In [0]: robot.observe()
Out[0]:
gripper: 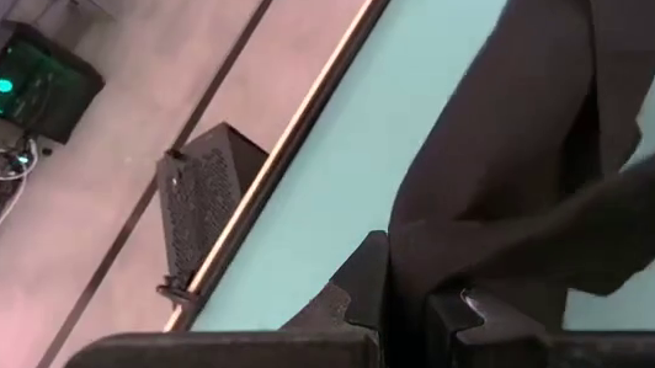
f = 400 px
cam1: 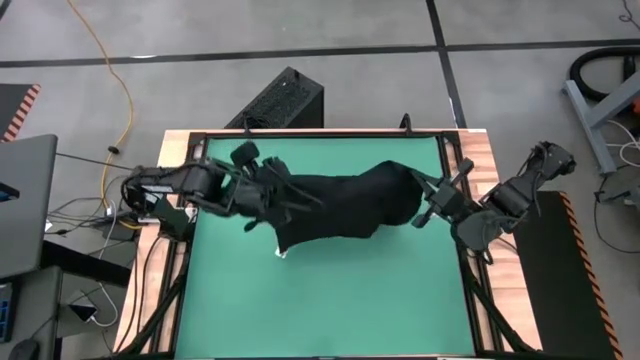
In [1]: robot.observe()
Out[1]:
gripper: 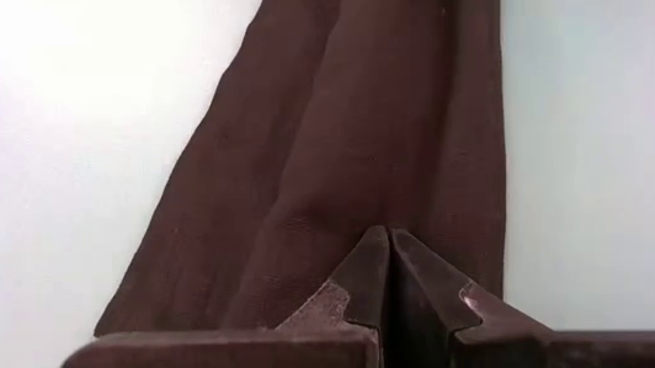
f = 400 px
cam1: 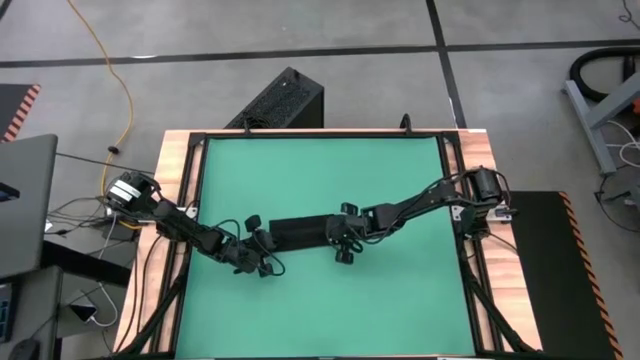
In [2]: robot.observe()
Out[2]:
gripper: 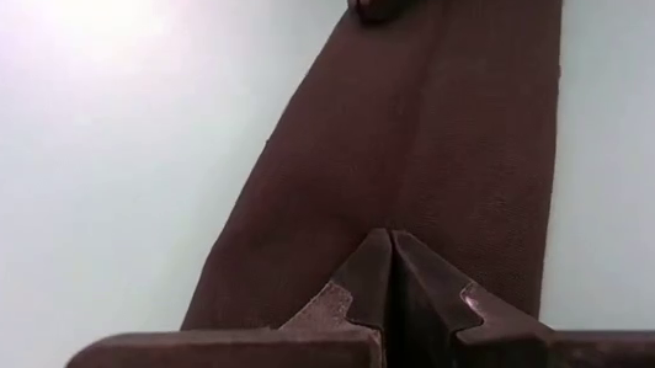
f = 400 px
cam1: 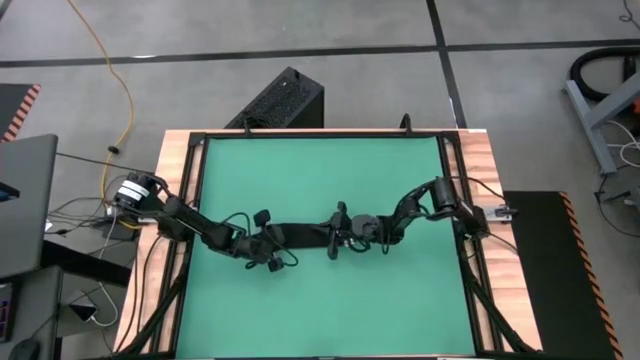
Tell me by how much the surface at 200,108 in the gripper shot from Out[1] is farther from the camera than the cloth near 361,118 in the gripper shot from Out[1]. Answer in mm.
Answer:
~31 mm
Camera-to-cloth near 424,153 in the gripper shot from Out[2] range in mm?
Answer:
~122 mm
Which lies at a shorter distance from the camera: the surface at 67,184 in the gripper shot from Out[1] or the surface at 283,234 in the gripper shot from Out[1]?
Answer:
the surface at 283,234 in the gripper shot from Out[1]
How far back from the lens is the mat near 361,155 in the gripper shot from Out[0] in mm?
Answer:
~527 mm
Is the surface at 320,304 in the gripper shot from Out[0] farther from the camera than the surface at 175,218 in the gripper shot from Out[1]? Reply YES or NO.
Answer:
NO
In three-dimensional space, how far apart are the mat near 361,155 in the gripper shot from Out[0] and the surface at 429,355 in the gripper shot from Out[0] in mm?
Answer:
~462 mm
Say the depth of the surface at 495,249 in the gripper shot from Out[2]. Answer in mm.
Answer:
~109 mm
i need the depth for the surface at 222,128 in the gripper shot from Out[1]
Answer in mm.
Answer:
~163 mm
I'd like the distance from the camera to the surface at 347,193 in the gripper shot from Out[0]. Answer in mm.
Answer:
~514 mm
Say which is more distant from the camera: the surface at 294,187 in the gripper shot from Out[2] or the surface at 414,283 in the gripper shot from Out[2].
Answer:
the surface at 294,187 in the gripper shot from Out[2]
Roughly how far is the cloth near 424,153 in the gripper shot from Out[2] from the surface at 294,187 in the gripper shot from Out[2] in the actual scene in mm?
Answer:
~41 mm
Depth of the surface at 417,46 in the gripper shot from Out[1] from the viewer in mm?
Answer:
~147 mm
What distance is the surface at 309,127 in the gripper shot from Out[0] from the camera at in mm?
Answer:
~581 mm
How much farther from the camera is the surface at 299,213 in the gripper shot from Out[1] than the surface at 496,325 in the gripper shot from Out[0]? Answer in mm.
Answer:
74 mm
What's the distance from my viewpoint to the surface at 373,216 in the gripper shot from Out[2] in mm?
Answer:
~117 mm
